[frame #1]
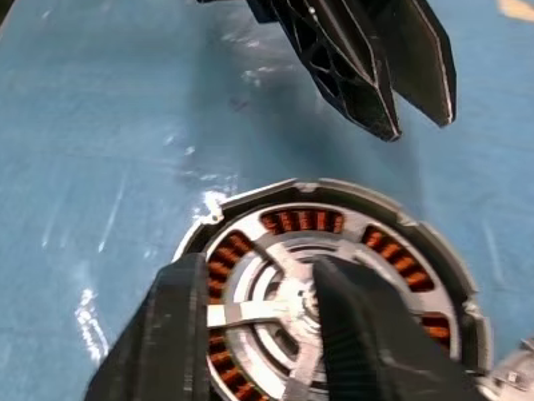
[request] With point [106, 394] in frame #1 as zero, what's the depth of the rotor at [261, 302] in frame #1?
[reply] 3.6 inches
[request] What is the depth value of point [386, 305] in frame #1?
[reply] 3.2 inches
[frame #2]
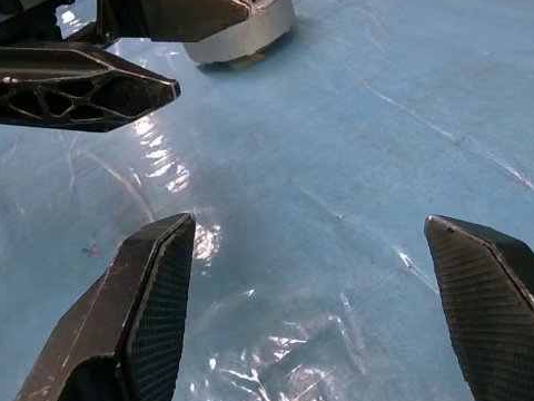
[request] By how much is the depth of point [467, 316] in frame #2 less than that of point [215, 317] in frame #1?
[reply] 2.5 inches
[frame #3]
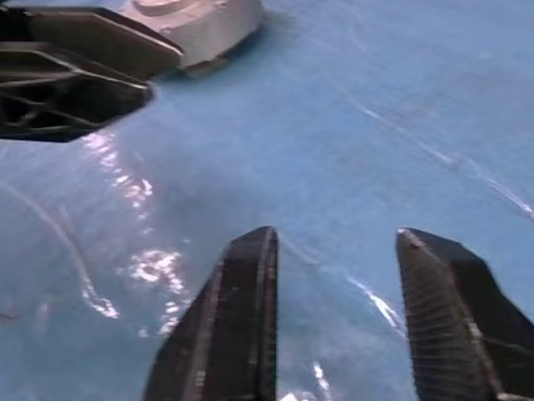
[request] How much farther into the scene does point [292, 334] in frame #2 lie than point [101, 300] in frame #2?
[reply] 3.6 inches
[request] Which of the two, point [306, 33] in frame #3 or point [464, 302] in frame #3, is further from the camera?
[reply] point [306, 33] in frame #3
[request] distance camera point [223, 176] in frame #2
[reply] 9.3 inches
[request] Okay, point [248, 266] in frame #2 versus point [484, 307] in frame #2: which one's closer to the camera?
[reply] point [484, 307] in frame #2
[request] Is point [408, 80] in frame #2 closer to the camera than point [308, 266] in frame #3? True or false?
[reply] false
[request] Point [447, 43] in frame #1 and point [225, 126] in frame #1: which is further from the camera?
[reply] point [225, 126] in frame #1
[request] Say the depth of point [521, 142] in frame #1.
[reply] 10.2 inches
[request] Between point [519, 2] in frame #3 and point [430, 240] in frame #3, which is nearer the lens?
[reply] point [430, 240] in frame #3
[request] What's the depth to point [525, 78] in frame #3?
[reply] 8.8 inches
